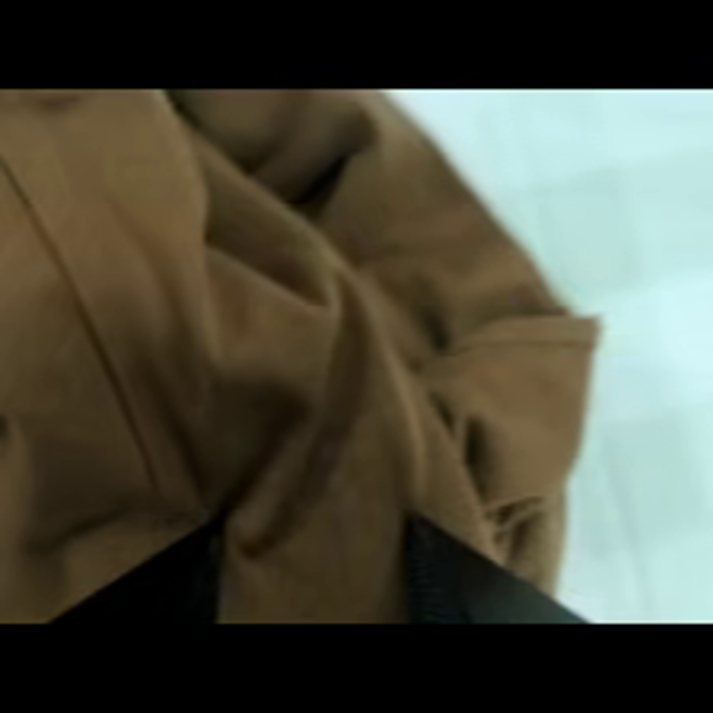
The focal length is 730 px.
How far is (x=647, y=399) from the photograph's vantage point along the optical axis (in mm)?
248

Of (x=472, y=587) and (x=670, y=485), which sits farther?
(x=670, y=485)

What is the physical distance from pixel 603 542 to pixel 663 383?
5.8 cm

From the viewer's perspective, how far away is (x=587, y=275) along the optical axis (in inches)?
9.69

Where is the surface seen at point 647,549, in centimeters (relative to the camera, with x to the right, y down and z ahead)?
(11.5, 5.2, 24.8)

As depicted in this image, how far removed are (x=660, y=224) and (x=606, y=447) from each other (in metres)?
0.077

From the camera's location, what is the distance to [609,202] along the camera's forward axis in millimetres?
246

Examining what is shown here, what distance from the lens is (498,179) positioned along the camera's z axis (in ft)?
0.799

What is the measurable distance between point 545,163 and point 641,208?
0.036 meters

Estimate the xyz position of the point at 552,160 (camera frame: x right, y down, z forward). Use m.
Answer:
(0.081, -0.079, 0.245)

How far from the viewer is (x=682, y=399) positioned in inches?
9.79

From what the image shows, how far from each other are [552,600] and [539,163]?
0.520 ft

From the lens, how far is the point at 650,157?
24.7 centimetres

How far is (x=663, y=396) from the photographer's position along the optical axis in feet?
0.815

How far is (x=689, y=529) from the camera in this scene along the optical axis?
0.249m

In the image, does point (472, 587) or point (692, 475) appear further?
point (692, 475)

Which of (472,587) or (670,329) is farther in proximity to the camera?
(670,329)

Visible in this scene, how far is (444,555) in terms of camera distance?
165mm

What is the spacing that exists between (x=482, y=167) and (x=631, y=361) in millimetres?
83

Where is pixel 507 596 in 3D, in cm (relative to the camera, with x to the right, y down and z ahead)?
(3.8, 3.9, 14.2)
